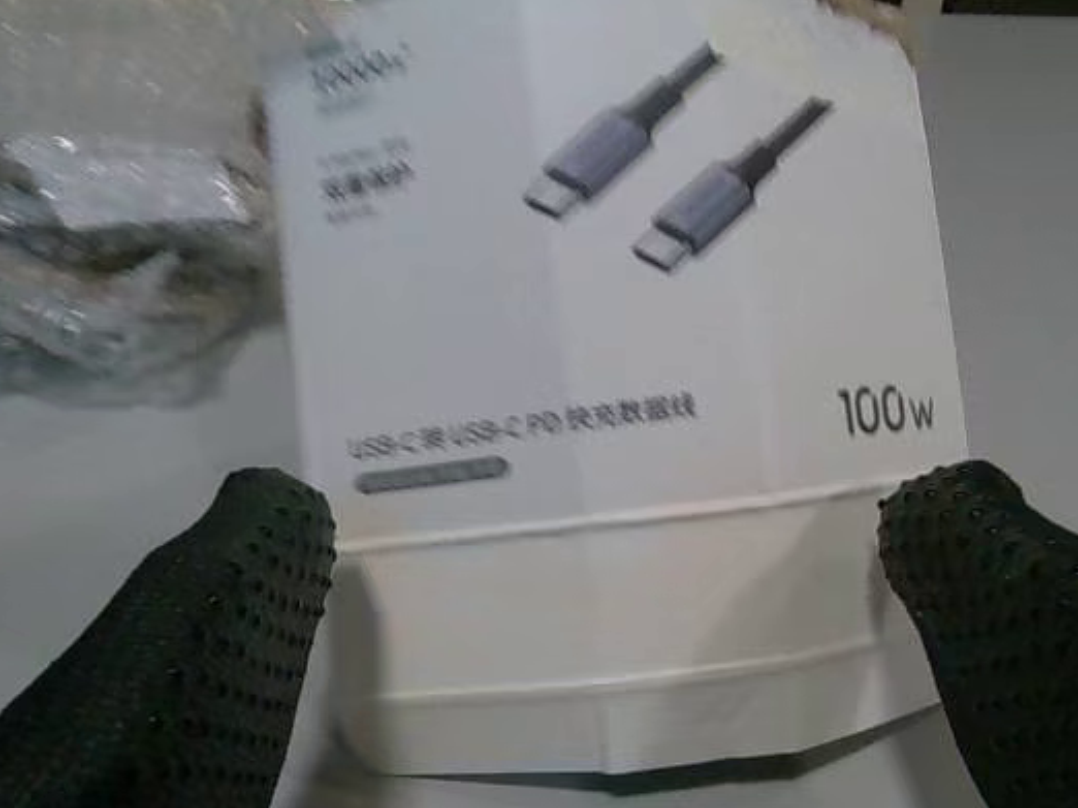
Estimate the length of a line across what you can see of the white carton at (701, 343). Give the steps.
Real size ≈ 9.3 cm
Edge pixels: (301, 388), (945, 316)
Size in the image = sqrt((945 - 301)^2 + (388 - 316)^2) = 648 px
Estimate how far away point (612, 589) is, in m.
0.103
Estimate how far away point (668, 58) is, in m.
0.107
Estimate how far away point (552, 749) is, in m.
0.106
